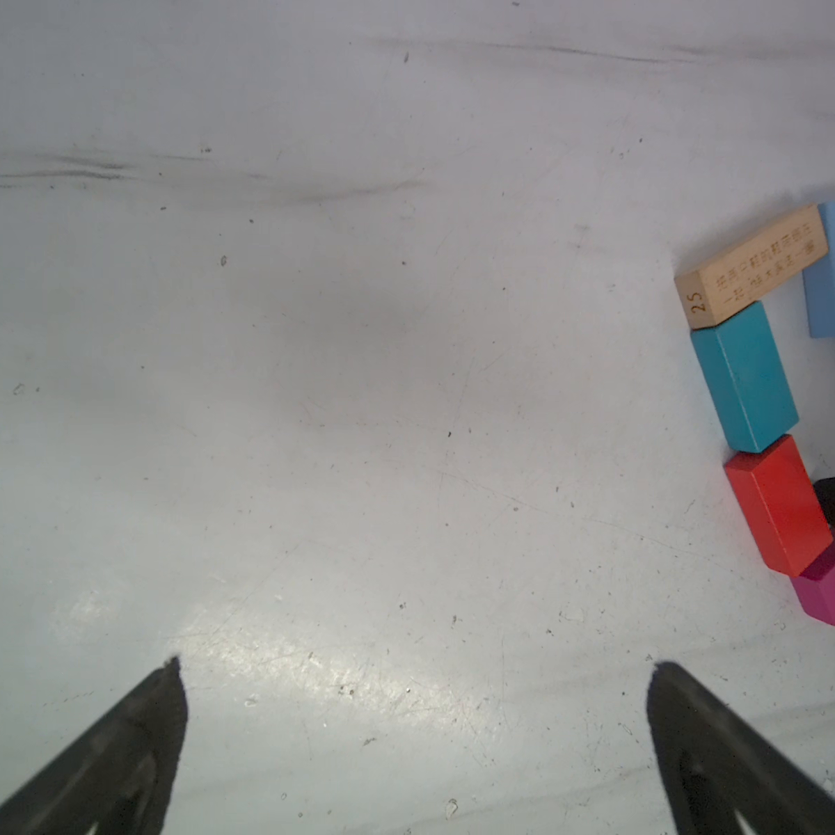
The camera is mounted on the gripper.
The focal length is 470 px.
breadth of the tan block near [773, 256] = 2.5 centimeters
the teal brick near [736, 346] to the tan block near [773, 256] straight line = 4.3 centimeters
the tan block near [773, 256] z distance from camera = 21.1 centimeters
